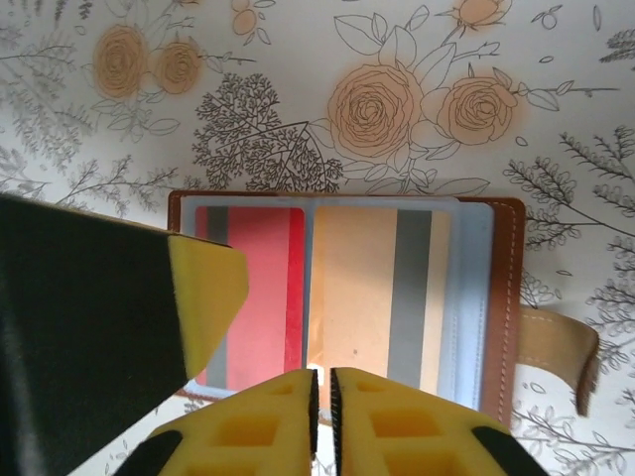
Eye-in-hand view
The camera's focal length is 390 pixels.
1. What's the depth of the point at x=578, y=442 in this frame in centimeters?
Roughly 14.1 cm.
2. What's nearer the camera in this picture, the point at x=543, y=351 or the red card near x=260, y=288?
That's the point at x=543, y=351.
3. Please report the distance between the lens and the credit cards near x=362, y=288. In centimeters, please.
It's about 15.6 cm away.
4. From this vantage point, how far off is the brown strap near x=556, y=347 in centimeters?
Its depth is about 13.8 cm.
